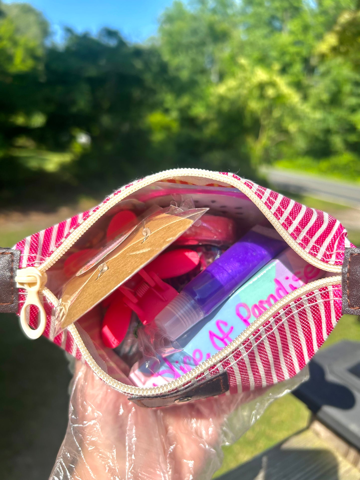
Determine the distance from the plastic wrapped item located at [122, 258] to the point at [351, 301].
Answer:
~99mm.
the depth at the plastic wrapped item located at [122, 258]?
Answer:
~196mm.
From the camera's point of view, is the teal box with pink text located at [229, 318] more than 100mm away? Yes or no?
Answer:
Yes.
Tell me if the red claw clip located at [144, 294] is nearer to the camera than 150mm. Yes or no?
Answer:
No.
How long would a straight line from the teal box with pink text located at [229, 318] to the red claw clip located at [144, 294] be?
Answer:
~43mm.
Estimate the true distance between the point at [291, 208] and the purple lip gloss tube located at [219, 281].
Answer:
~47mm.
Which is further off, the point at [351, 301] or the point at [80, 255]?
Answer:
The point at [80, 255].
